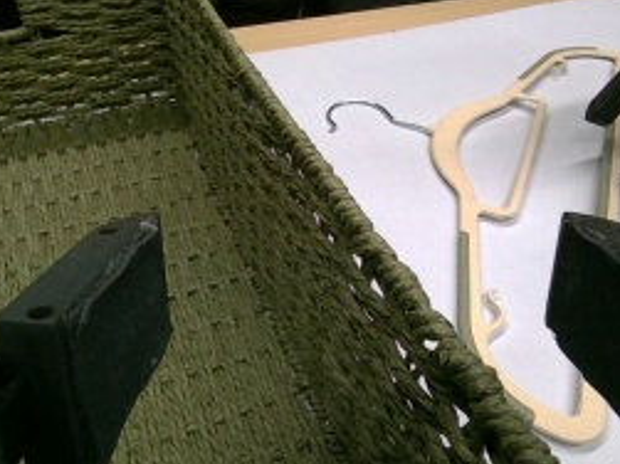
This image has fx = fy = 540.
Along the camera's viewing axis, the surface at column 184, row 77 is 34cm out.
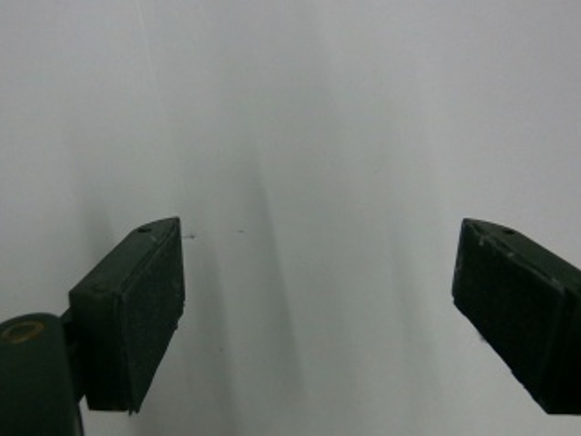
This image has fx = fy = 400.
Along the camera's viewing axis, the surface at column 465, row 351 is 18cm out.
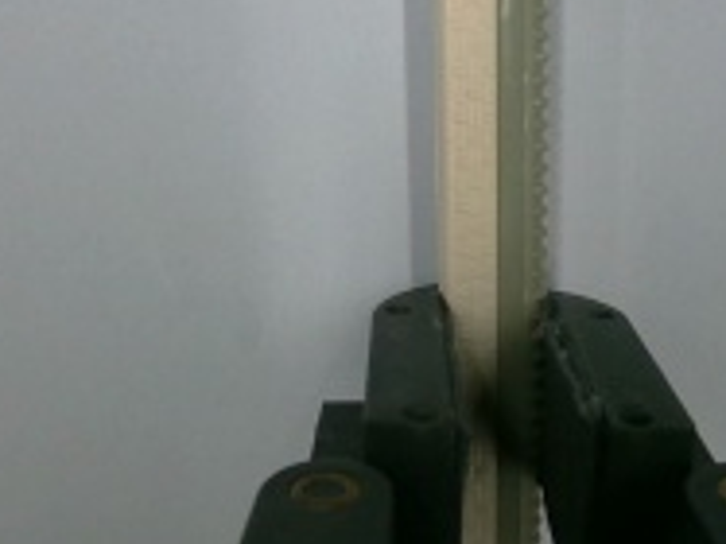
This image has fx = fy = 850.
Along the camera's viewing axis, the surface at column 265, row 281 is 11cm out.
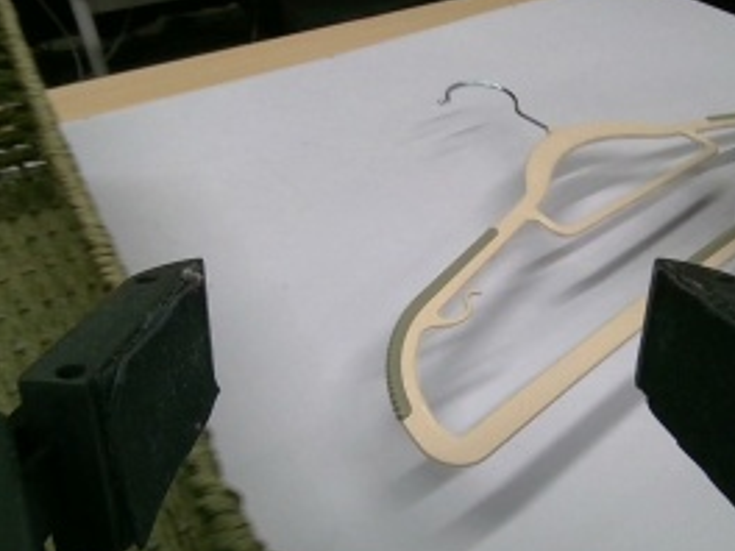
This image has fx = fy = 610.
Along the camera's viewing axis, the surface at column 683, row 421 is 9cm out.
